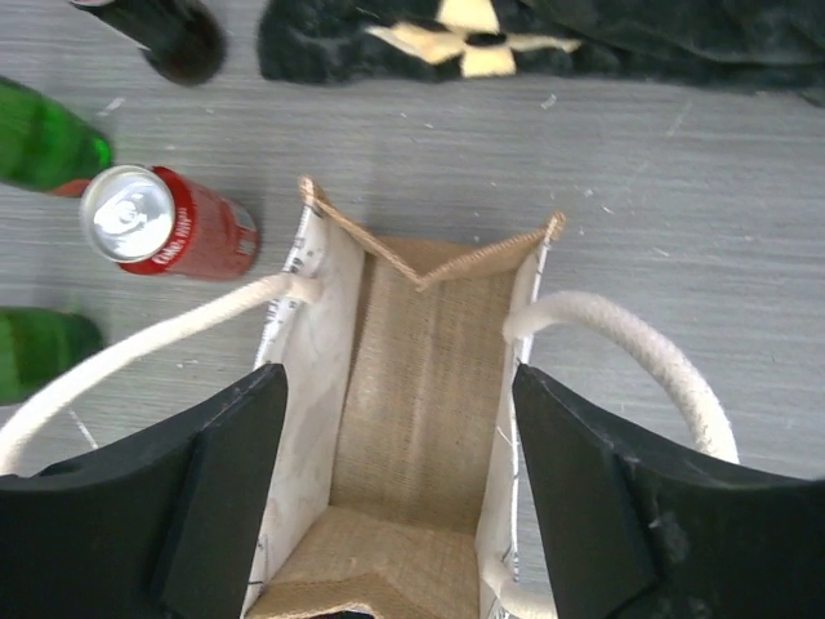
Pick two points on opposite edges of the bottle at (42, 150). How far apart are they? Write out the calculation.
Actual span ≈ 6.2 cm
Edges: (28, 188), (61, 105)
Apparent span = √((61 − 28)² + (188 − 105)²) = 89 px
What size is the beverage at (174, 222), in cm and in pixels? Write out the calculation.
Actual span ≈ 11.4 cm
Edges: (82, 216), (255, 228)
Apparent span = √((255 − 82)² + (228 − 216)²) = 173 px
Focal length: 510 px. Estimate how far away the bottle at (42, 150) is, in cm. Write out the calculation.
Distance from the camera = focal length × actual span ÷ apparent span = 510 × 6.2 ÷ 89 = 35.5 cm
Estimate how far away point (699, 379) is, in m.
0.13
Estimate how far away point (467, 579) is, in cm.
28.0
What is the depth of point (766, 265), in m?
0.35
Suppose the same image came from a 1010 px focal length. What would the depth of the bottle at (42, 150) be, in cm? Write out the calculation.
Distance from the camera = focal length × actual span ÷ apparent span = 1010 × 6.2 ÷ 89 = 70.4 cm
